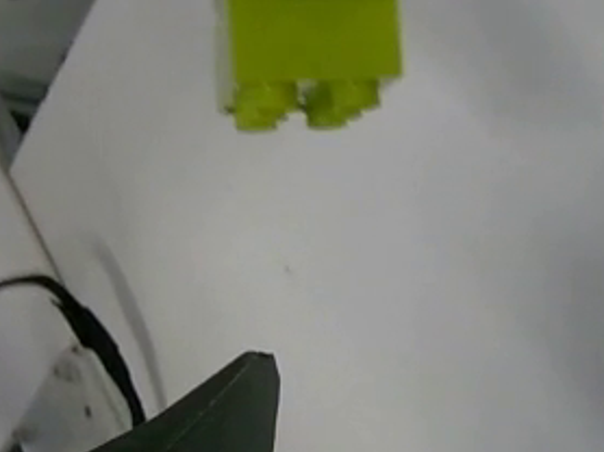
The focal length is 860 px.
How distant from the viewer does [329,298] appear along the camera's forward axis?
0.389 metres

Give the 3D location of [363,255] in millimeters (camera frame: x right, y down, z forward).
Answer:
(28, 13, 375)

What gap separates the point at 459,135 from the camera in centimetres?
34.1

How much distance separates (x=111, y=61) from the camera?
51.9 centimetres

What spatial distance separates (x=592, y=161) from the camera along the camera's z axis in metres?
0.299

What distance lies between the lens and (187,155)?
46.6cm

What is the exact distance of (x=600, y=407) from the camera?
291 millimetres

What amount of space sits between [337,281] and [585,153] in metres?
0.132

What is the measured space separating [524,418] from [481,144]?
0.108 meters

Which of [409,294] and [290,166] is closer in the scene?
[409,294]

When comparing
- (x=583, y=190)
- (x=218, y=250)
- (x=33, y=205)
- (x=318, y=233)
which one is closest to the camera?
(x=583, y=190)

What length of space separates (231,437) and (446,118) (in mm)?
246

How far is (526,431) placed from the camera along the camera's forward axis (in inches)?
12.29

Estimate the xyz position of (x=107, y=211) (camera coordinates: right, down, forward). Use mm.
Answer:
(-108, -8, 516)

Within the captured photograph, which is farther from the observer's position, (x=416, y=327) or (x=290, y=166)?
(x=290, y=166)

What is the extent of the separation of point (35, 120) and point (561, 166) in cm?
37.7

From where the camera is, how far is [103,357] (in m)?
0.467

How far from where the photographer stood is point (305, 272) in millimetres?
400

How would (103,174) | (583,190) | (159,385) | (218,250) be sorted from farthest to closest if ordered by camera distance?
(103,174) → (159,385) → (218,250) → (583,190)

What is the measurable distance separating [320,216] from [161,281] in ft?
0.395

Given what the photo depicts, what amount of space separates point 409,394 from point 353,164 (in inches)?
4.09

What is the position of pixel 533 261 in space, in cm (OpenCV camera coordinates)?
(8.7, 1.4, 31.4)

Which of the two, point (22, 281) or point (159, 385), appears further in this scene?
point (22, 281)
